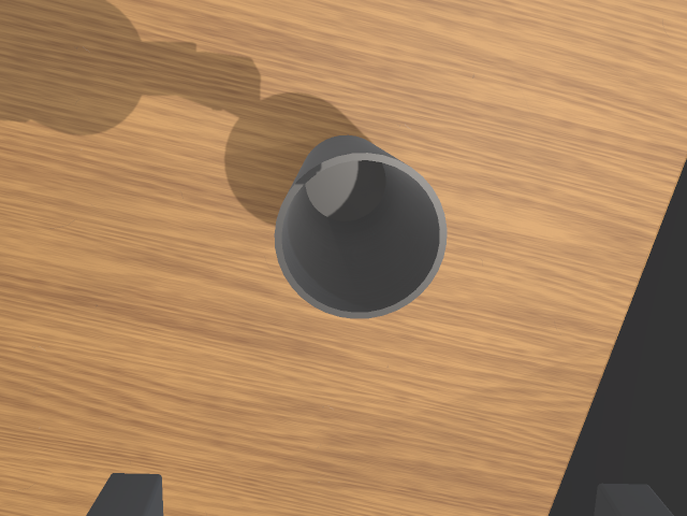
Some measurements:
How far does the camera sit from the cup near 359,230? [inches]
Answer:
Around 16.5 in.
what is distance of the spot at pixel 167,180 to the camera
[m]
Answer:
Around 0.425 m.
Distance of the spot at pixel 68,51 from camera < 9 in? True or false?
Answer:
False.
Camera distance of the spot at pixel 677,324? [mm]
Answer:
Around 1004 mm.
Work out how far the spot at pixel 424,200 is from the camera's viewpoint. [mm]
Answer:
Around 338 mm.
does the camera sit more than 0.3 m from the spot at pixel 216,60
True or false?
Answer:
True.
